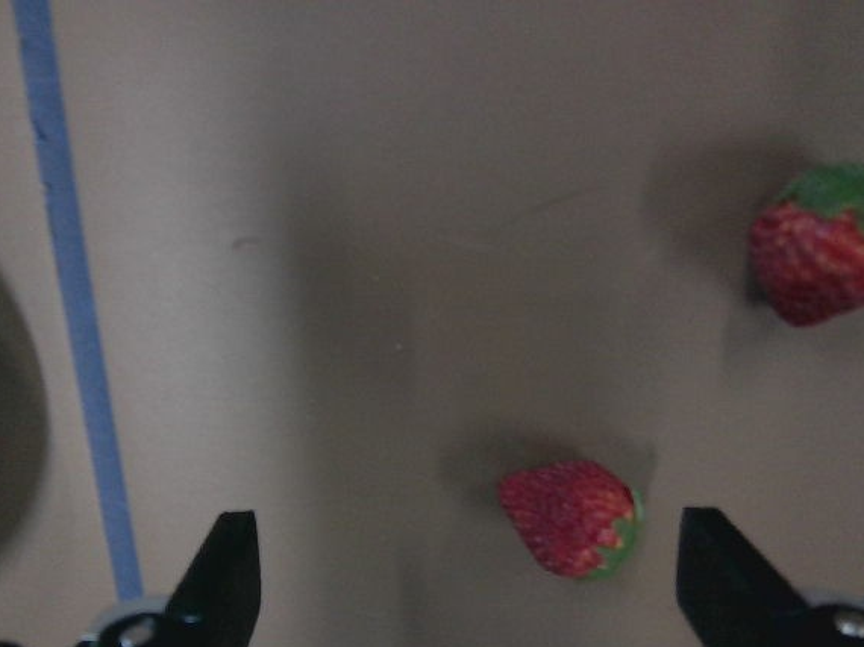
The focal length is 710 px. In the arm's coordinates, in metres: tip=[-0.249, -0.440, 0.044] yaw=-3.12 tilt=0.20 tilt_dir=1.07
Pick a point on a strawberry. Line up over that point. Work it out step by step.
Strawberry: at (819, 241)
Where the gripper would land: (475, 434)
Offset right in the picture ≈ 0.071 m
Offset up in the picture ≈ 0.062 m
Picture right, in the arm's axes = (cos(yaw), sin(yaw)) = (cos(-3.12), sin(-3.12)) = (-1.000, -0.022)
Picture up, in the arm's axes = (-sin(yaw), cos(yaw)) = (0.022, -1.000)
Move = offset right × picture right + offset up × picture up = 0.071 × (-1.000, -0.022) + 0.062 × (0.022, -1.000) = (-0.070, -0.064) m
Target = tip + move = (-0.249, -0.440) + (-0.070, -0.064) = (-0.319, -0.504) m
Length of the move = √((-0.070)² + (-0.064)²) = 0.095 m
Lined up before the move (within 0.02 m)? 0.095 ≥ 0.02, so no
